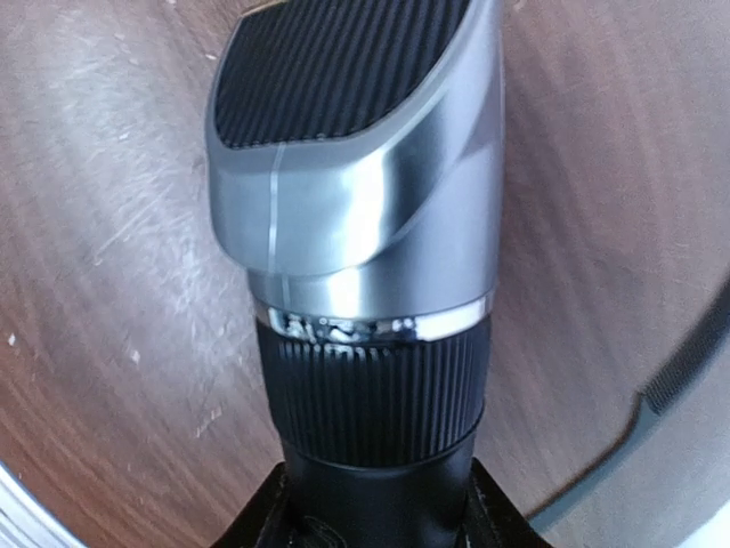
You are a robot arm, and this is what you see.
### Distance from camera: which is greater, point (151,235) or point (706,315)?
point (706,315)

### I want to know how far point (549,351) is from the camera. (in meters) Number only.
0.120

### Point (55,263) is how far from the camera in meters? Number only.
0.091

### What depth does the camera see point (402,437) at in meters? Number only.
0.053

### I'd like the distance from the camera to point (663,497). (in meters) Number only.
0.172

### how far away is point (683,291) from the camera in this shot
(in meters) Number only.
0.123

